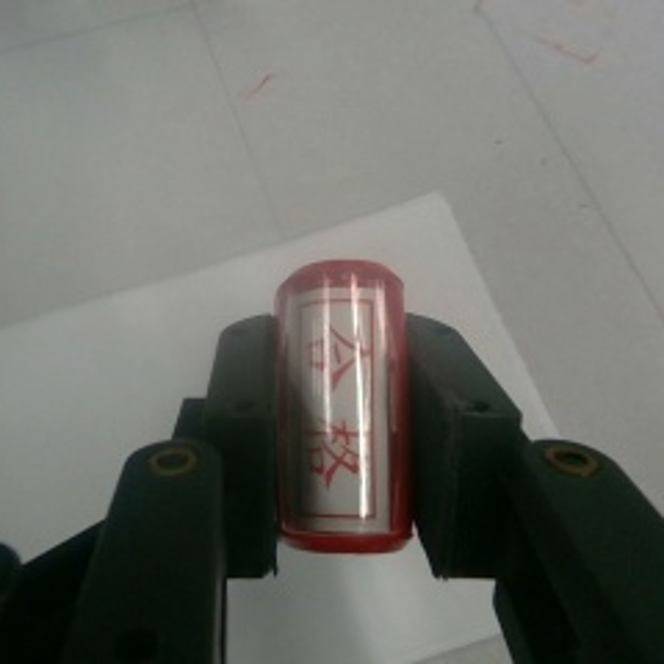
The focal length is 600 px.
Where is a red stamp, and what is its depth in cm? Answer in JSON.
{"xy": [338, 402], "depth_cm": 8.7}
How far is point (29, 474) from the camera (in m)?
0.147
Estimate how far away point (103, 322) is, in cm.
16.1
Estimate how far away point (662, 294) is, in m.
0.166
